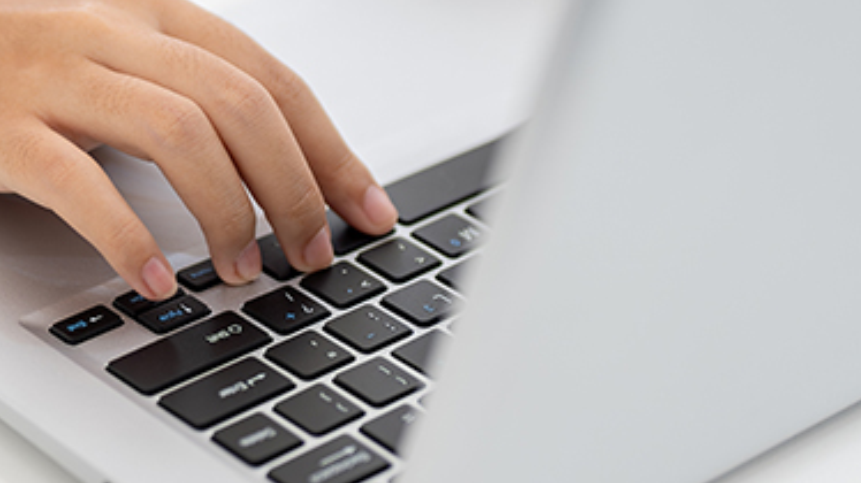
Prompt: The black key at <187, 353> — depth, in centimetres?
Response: It's about 56.6 cm away.

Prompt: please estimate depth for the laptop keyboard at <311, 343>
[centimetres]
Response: Approximately 56.9 cm.

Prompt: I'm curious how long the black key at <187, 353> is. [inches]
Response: Best guess, 1.6 in.

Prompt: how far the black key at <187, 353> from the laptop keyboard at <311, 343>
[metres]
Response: Around 0.034 m, point to point.

